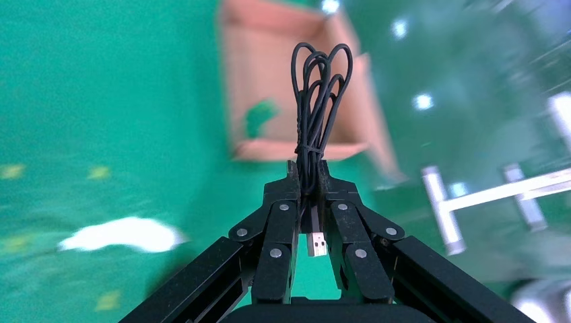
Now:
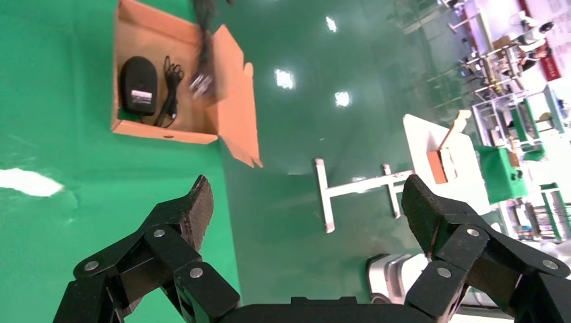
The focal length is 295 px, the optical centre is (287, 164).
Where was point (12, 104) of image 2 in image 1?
[123, 135]
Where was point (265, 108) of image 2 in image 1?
[400, 107]
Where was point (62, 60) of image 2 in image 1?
[172, 75]
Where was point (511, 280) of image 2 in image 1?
on the gripper
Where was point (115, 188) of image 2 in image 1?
hidden
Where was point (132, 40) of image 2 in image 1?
[242, 43]
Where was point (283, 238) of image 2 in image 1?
hidden
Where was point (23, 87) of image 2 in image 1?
[134, 113]
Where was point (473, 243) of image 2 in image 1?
on the gripper
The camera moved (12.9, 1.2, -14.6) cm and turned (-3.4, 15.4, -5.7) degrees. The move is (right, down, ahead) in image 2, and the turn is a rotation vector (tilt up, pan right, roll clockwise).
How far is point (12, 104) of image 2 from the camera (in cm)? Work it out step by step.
Match in image 1: (123, 135)
Lens distortion: small
Without the rotation = (123, 135) rotated by (3.4, -15.4, 5.7) degrees = (1, 84)
Disparity in y = 84 - 104 = -20 px
Pixels from centre = 84 - 164 = -80 px
Depth = (focal length · move down - pixels from centre · move ahead) / disparity = (295 · 1.2 - (-80) · (-14.6)) / (-20) = (354 - 1168) / (-20) = -814 / (-20) = 40.7 cm
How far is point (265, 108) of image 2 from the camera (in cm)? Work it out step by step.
Match in image 1: (400, 107)
Lens distortion: small
Without the rotation = (400, 107) rotated by (3.4, -15.4, 5.7) degrees = (322, 100)
Disparity in x = 322 - 265 = 57 px
Pixels from centre = 322 - 287 = 35 px
Depth = (focal length · move right - pixels from centre · move ahead) / disparity = (295 · 12.9 - 35 · (-14.6)) / 57 = (3805.5 - (-511)) / 57 = 4316.5 / 57 = 75.7 cm
